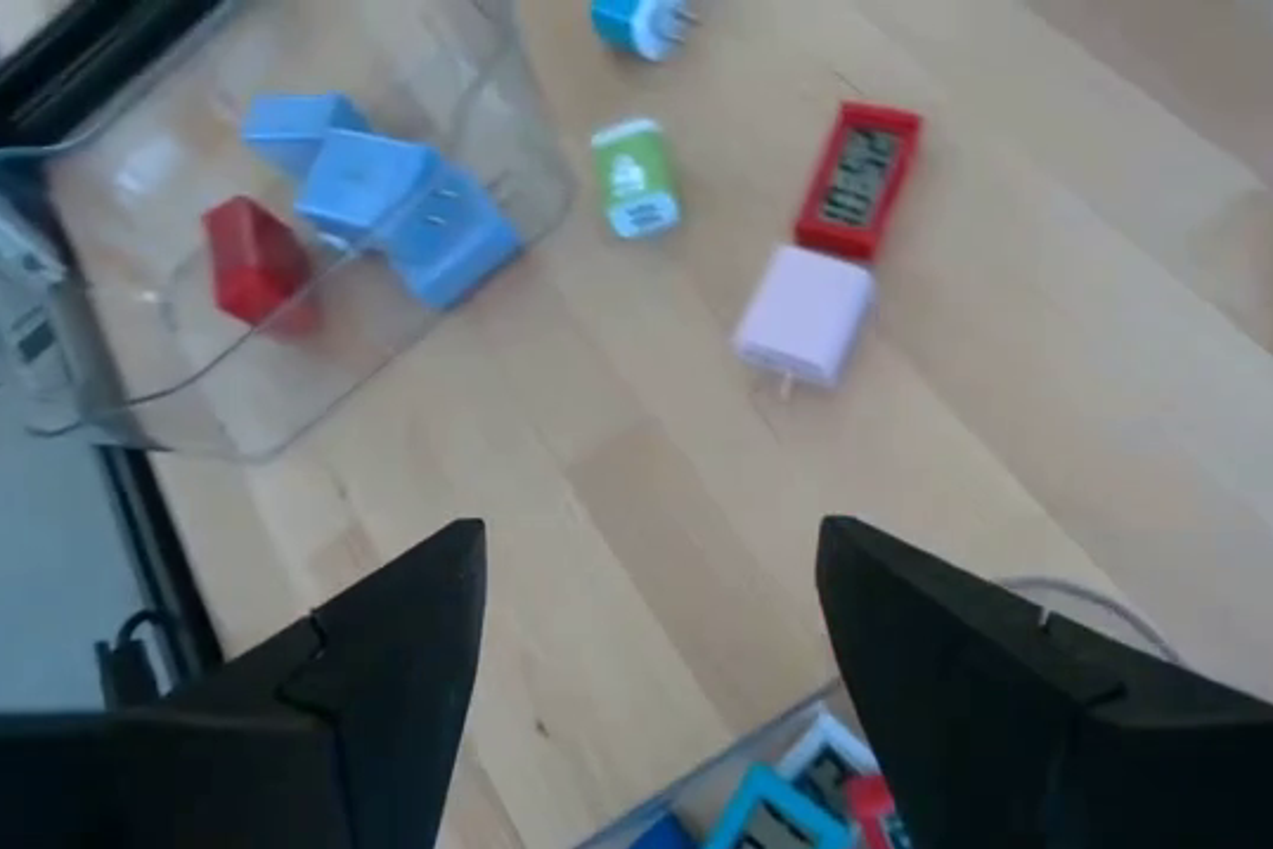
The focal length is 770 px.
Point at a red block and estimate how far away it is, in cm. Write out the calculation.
Position in the image: (263, 268)
Edges: (213, 279), (306, 258)
Span in pixels = sqrt((306 - 213)**2 + (279 - 258)**2) = 95 px
Actual span ~ 4.6 cm
Distance = focal length * actual span / span in pixels = 770 * 4.6 / 95 = 37.3 cm
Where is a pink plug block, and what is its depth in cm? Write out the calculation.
Position in the image: (793, 339)
Edges: (780, 371), (828, 258)
Span in pixels = sqrt((828 - 780)**2 + (371 - 258)**2) = 123 px
Actual span ~ 4.8 cm
Distance = focal length * actual span / span in pixels = 770 * 4.8 / 123 = 30.0 cm
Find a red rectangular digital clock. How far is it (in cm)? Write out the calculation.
Position in the image: (871, 143)
Edges: (820, 165), (895, 194)
Span in pixels = sqrt((895 - 820)**2 + (194 - 165)**2) = 80 px
Actual span ~ 3.3 cm
Distance = focal length * actual span / span in pixels = 770 * 3.3 / 80 = 31.8 cm
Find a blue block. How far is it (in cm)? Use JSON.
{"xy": [289, 119], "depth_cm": 38.4}
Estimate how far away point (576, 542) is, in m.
0.329
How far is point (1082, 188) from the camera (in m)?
0.303
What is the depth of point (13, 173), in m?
0.495
